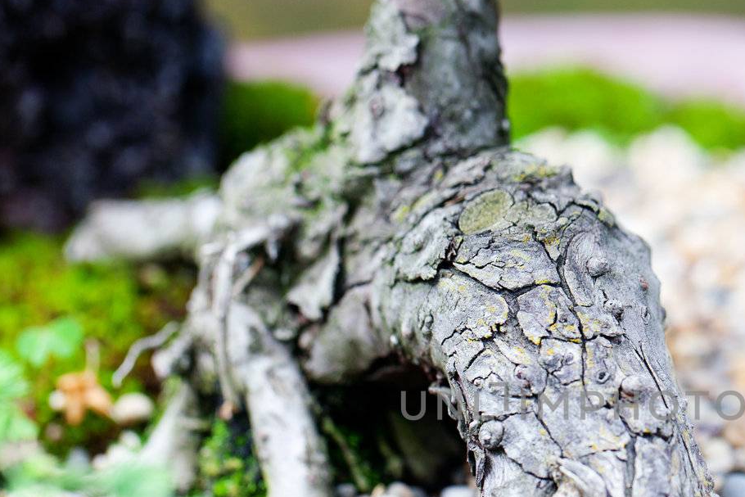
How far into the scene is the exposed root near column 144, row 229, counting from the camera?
33.7 cm
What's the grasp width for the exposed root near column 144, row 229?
1.4 cm
